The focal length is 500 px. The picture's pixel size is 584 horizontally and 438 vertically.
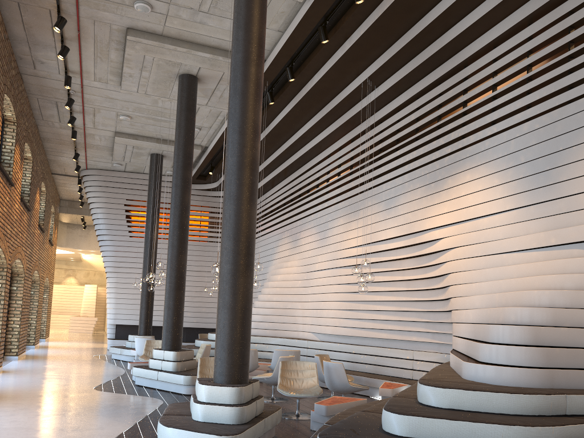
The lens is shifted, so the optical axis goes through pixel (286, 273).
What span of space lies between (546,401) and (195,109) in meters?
8.15

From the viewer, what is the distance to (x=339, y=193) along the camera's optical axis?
11.0 metres

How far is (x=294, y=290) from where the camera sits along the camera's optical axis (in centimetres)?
1258

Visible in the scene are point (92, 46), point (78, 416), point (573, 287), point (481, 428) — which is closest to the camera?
point (481, 428)

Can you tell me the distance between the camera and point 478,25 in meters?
6.73

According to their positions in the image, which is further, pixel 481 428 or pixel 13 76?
pixel 13 76

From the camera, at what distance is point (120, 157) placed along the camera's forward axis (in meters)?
15.2

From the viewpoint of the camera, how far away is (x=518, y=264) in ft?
19.5

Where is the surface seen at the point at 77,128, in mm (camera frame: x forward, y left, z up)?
(13286, 5519, 3841)

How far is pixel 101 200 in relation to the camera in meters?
17.2

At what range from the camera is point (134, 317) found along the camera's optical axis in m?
17.4

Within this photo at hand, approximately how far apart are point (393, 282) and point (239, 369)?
483cm

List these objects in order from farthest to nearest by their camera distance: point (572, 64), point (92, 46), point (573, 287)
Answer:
point (92, 46)
point (572, 64)
point (573, 287)

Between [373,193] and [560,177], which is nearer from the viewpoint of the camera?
[560,177]

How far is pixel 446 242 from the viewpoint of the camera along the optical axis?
7465 millimetres

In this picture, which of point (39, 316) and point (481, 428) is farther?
point (39, 316)

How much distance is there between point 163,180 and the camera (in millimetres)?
17510

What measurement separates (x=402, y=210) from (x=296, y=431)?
4230 mm

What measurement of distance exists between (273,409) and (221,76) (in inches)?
266

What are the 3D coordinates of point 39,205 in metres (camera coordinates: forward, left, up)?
(15.11, 7.41, 2.04)

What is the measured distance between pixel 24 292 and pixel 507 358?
1271cm

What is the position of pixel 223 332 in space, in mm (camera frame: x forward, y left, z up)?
(5201, 645, -614)

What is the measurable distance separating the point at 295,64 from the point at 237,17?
4.02m
